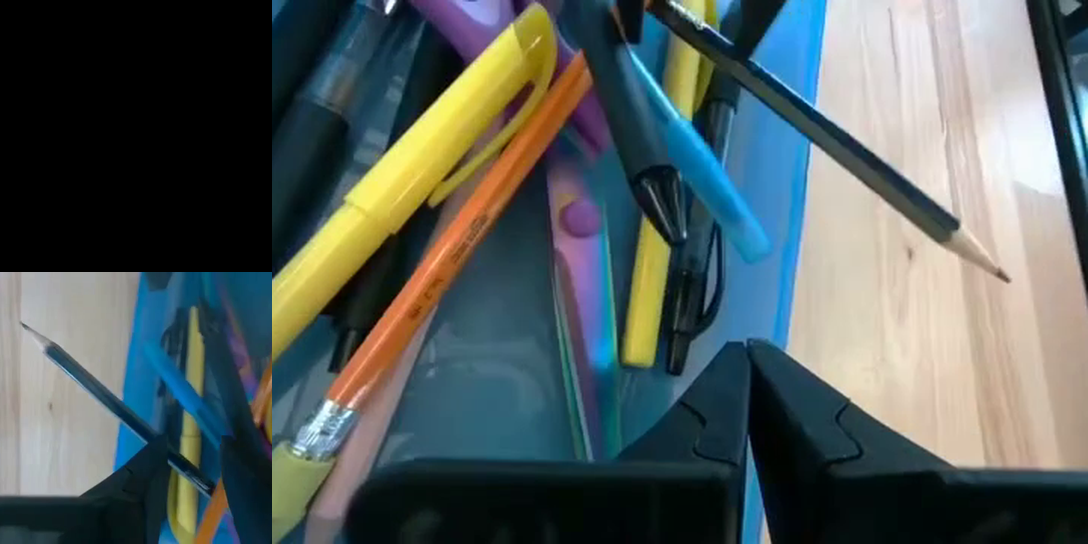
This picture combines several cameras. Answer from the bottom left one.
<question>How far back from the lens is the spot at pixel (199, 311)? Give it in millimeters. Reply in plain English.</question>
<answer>Measured from the camera, the spot at pixel (199, 311) is 134 millimeters away.</answer>
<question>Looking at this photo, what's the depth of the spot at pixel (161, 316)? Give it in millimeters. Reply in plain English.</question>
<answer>In camera coordinates, the spot at pixel (161, 316) has a depth of 142 millimeters.</answer>
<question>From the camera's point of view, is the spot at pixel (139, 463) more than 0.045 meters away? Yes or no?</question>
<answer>yes</answer>
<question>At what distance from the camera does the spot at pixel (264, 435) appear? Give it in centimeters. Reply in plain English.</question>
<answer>The range from the camera to the spot at pixel (264, 435) is 9.6 centimeters.</answer>
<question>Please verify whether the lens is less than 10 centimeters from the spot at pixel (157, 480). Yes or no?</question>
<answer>yes</answer>
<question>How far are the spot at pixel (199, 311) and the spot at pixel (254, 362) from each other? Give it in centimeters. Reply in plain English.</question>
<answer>The distance from the spot at pixel (199, 311) to the spot at pixel (254, 362) is 4.2 centimeters.</answer>
